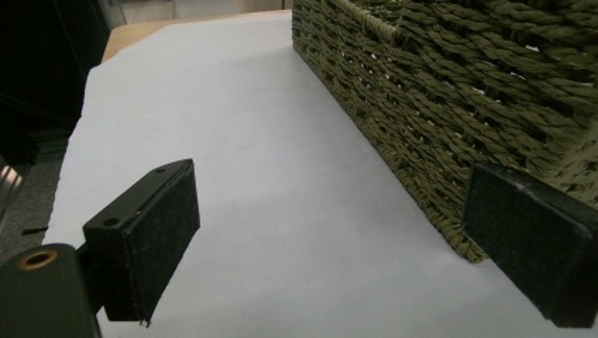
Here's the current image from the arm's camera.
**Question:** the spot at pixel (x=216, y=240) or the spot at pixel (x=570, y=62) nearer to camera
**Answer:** The spot at pixel (x=570, y=62).

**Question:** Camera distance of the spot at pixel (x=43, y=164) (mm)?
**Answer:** Approximately 1313 millimetres.

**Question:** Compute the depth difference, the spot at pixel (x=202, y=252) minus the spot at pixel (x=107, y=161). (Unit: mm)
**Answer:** Approximately -55 millimetres.

